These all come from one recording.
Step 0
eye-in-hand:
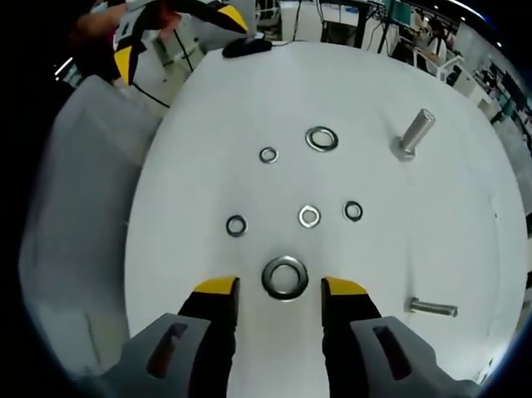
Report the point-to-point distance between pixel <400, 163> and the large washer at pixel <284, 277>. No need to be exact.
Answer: Roughly 0.18 m
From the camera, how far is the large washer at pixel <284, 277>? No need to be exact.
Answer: Roughly 0.13 m
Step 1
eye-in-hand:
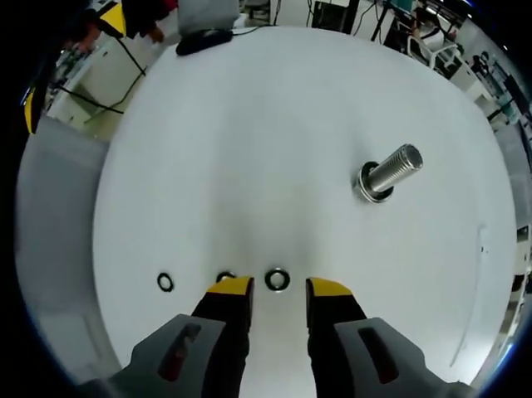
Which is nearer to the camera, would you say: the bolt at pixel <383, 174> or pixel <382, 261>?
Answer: The bolt at pixel <383, 174>
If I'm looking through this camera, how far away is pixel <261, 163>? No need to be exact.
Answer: Roughly 0.15 m
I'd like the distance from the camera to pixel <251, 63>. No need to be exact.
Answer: Roughly 0.19 m
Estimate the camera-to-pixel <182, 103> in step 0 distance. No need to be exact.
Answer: Roughly 0.22 m
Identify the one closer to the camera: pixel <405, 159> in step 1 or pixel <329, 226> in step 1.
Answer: Pixel <405, 159> in step 1
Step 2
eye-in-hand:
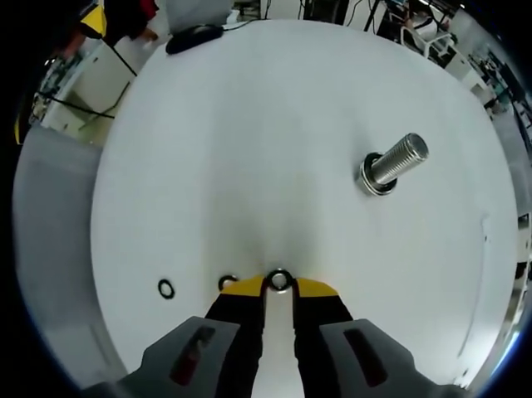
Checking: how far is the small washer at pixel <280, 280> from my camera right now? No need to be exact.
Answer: Roughly 0.12 m
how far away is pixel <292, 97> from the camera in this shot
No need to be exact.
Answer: Roughly 0.16 m
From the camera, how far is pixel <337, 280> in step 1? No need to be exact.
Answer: Roughly 0.13 m
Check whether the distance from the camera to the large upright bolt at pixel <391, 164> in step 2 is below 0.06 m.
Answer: No
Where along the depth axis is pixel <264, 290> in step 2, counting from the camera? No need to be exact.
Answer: Roughly 0.09 m
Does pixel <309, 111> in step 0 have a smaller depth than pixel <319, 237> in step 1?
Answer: No
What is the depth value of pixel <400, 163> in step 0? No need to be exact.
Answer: Roughly 0.16 m
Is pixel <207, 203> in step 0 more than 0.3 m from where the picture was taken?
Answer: No
